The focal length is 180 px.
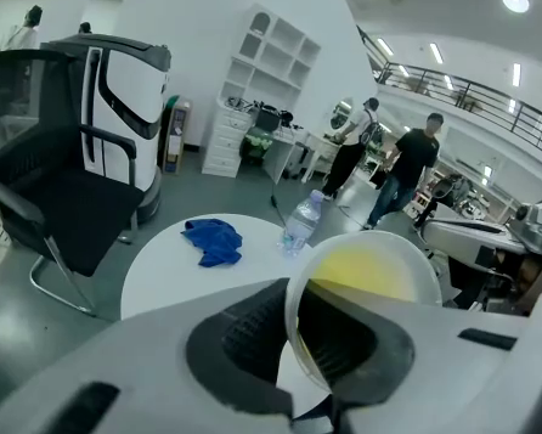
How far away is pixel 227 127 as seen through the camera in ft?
5.40

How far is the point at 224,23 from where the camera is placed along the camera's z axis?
127.5 centimetres

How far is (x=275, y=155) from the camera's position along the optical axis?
243.1cm

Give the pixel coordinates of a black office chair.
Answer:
(49, 159)

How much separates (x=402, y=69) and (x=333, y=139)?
418.1 cm

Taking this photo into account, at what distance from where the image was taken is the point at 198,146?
2198 mm

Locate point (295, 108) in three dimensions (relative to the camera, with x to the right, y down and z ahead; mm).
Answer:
(328, -1507, 2265)

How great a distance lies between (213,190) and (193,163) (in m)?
0.54

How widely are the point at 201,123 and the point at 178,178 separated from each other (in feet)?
2.66

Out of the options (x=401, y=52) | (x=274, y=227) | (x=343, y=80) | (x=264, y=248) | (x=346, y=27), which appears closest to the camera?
(x=264, y=248)

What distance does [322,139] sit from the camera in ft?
8.16

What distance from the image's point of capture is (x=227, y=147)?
1.80 metres

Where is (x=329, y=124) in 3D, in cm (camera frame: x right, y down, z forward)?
(97.7, -154.1, 271.7)

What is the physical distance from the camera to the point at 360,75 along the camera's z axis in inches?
89.05

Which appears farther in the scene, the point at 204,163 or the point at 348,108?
the point at 348,108

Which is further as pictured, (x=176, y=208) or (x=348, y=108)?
(x=348, y=108)

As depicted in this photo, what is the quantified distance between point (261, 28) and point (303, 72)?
0.75 meters

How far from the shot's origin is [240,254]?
1.420 ft
